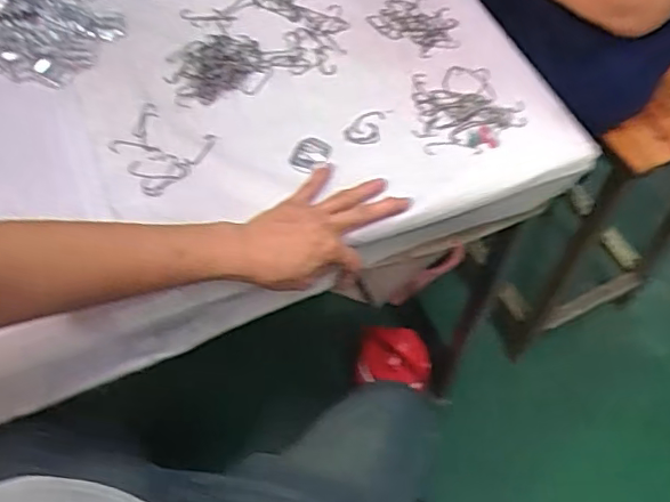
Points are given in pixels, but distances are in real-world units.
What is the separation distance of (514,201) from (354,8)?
279mm

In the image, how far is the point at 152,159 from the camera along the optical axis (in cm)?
61.2

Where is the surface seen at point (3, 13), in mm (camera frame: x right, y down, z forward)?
(-341, -245, 677)

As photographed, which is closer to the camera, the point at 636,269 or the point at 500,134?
the point at 500,134

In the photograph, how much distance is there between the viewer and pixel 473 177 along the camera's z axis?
2.005 ft

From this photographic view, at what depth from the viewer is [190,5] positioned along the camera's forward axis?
71.0cm

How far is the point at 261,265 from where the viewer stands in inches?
20.16

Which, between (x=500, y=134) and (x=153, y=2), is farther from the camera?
(x=153, y=2)

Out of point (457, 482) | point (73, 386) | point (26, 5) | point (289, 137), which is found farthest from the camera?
point (457, 482)

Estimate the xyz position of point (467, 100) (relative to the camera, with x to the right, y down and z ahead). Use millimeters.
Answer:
(132, -149, 654)

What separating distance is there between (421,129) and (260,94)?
6.43 inches

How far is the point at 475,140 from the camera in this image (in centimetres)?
63.1

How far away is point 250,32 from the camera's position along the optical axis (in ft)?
2.269

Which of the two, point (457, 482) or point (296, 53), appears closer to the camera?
point (296, 53)

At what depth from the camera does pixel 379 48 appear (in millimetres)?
699

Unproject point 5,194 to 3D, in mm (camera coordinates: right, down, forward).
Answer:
(-307, -53, 611)

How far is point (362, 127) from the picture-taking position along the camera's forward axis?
635mm

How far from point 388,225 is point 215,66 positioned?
0.806 feet

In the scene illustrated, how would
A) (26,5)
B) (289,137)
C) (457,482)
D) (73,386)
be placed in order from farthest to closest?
(457,482) → (26,5) → (289,137) → (73,386)

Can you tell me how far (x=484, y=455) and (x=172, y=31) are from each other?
3.178ft

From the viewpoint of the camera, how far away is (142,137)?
62.3 cm

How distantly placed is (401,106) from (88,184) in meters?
0.305

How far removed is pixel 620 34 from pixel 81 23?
0.559 meters
